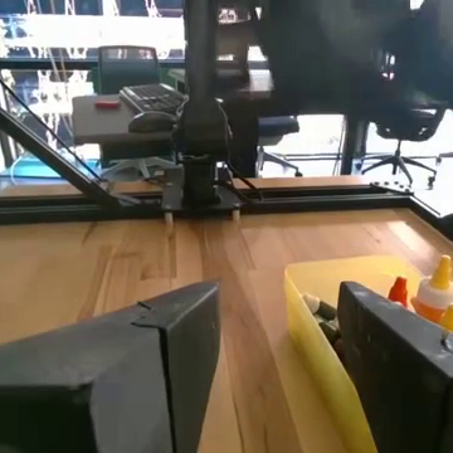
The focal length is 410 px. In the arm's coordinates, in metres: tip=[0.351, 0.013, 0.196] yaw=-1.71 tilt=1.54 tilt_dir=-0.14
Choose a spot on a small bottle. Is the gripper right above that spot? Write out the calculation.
Small bottle: at (436, 295)
Going straight down, the gripper lands: below the image
Error right in the image ≈ 0.133 m
Error up in the image ≈ 0.175 m
Image right, in the arm's axes = (cos(yaw), sin(yaw)) = (cos(-1.71), sin(-1.71)) = (-0.139, -0.990)
Image up, in the arm's axes = (-sin(yaw), cos(yaw)) = (0.990, -0.139)
Move = error right × image right + error up × image up = 0.133 × (-0.139, -0.990) + 0.175 × (0.990, -0.139) = (0.155, -0.156) m
New position = tip + move = (0.351, 0.013) + (0.155, -0.156) = (0.506, -0.143) m
Distance to move = √(0.155² + (-0.156)²) = 0.220 m
Lined up (within 0.02 m)? 0.220 ≥ 0.02, so no
